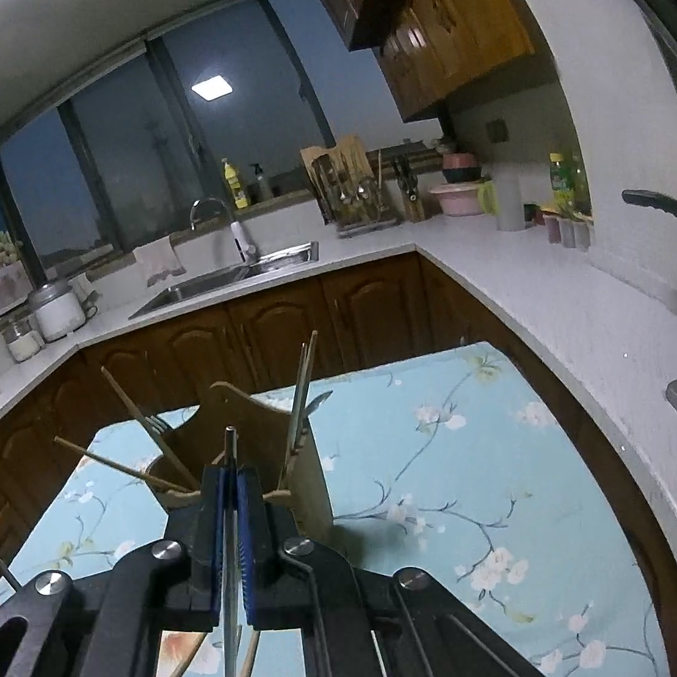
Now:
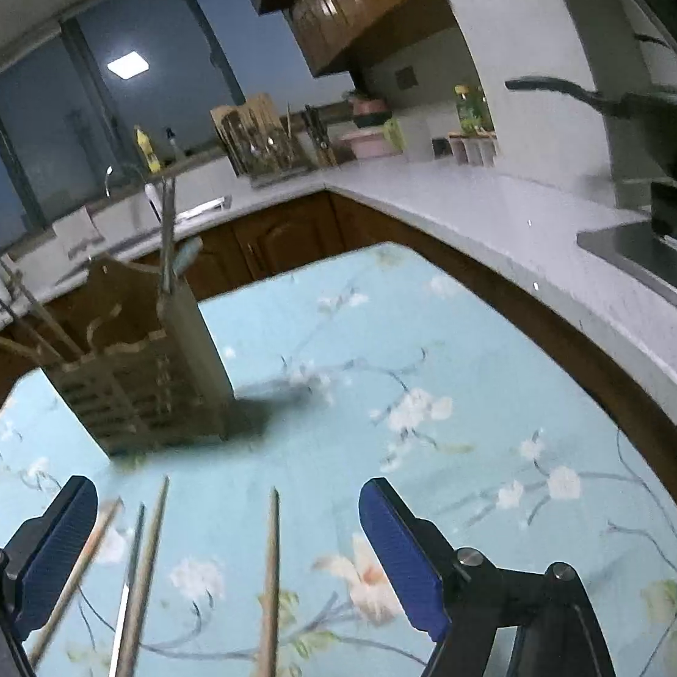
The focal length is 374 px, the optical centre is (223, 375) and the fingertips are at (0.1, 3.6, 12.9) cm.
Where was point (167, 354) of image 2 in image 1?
[286, 506]
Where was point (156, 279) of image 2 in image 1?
[281, 429]
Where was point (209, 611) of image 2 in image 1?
out of view
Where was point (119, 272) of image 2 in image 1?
[238, 403]
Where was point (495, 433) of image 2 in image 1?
[555, 604]
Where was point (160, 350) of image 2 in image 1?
[281, 504]
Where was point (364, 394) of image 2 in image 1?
[453, 545]
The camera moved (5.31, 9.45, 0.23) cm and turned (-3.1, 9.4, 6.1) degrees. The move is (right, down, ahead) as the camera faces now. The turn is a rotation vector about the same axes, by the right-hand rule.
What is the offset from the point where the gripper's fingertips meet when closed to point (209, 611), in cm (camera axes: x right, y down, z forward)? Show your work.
Match in image 1: out of view, so can't triangulate
Estimated depth ~ 18.3 cm
Right of the camera ~ -0.8 cm
Down from the camera ~ 13.5 cm
Offset = (right, down, depth) - fingertips = (-0.8, 13.5, 18.3) - (0.1, 3.6, 12.9) = (-0.9, 9.9, 5.4) cm
Would closing now pinch that exact spot? no
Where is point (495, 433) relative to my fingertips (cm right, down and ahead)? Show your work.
Match in image 1: (555, 604)
Lens distortion: too large to triangulate
Estimated depth ~ 19.5 cm
Right of the camera ~ 17.8 cm
Down from the camera ~ 3.7 cm
Offset = (right, down, depth) - fingertips = (17.8, 3.7, 19.5) - (0.1, 3.6, 12.9) = (17.7, 0.1, 6.6) cm
Would closing now pinch that exact spot? no
